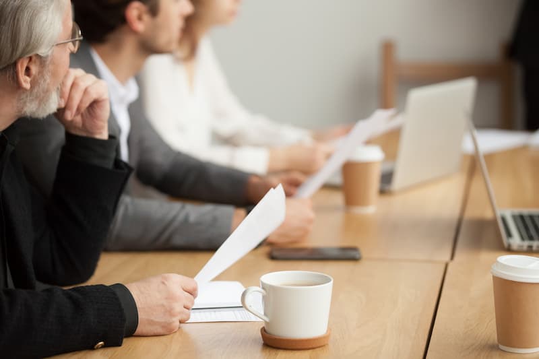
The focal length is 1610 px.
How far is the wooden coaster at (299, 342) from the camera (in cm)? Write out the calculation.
Edge pixels: (261, 336), (328, 341)
Real span ≈ 7.5 cm
Apparent span = √((328 - 261)² + (341 - 336)²) = 67 px
Distance from the camera = focal length · real span / apparent span = 1610 · 7.5 / 67 = 180.2 cm
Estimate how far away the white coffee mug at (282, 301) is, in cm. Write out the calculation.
Edge pixels: (241, 300), (331, 300)
Real span ≈ 10.0 cm
Apparent span = 331 - 241 = 90 px
Distance from the camera = focal length · real span / apparent span = 1610 · 10.0 / 90 = 178.9 cm
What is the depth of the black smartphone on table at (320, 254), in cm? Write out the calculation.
Edge pixels: (268, 253), (360, 253)
Real span ≈ 12.6 cm
Apparent span = 360 - 268 = 92 px
Distance from the camera = focal length · real span / apparent span = 1610 · 12.6 / 92 = 220.5 cm
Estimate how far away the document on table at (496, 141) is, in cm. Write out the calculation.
Edge pixels: (463, 141), (529, 141)
Real span ≈ 15.6 cm
Apparent span = 529 - 463 = 66 px
Distance from the camera = focal length · real span / apparent span = 1610 · 15.6 / 66 = 380.5 cm
